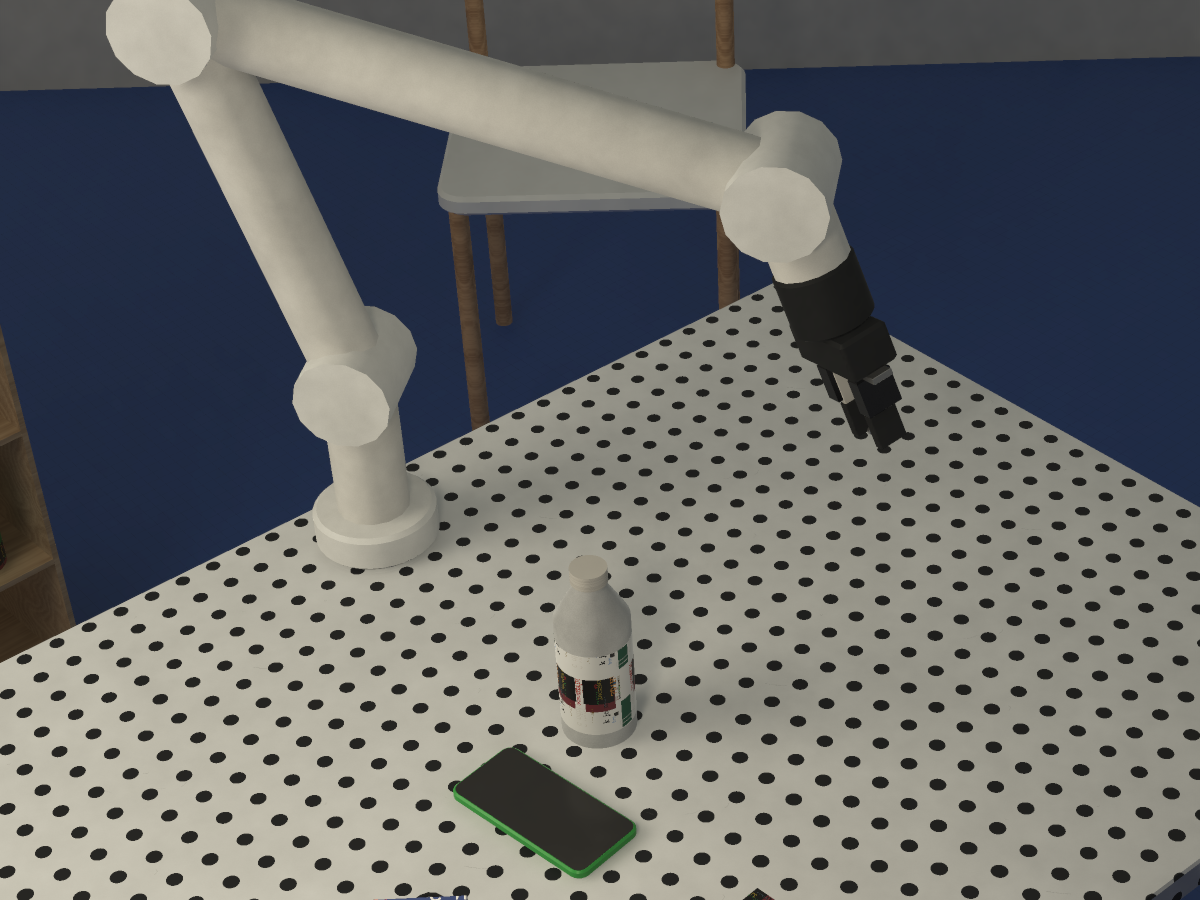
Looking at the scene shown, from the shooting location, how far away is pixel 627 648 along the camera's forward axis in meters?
1.741

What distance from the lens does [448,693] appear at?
184.5cm

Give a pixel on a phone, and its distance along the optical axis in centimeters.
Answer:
(545, 812), 171.6 centimeters

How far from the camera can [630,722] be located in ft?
5.854

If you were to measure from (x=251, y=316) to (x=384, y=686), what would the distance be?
200.8 centimetres

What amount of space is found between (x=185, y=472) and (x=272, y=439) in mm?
147

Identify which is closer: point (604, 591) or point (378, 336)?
point (604, 591)

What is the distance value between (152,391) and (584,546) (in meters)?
1.770

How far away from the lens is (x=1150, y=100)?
422.9 centimetres

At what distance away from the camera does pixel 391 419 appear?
6.344 feet

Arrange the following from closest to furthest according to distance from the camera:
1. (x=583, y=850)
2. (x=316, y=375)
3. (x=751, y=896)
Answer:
(x=751, y=896)
(x=583, y=850)
(x=316, y=375)

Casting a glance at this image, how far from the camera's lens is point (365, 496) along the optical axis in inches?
77.24

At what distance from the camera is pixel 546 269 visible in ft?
12.624

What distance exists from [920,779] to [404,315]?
84.82 inches

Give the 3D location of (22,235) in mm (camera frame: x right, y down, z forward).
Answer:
(-1051, -390, 4046)

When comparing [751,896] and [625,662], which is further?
[625,662]

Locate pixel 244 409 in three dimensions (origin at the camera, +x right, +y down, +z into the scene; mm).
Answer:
(-568, -65, 3549)

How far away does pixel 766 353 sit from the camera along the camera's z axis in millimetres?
2233
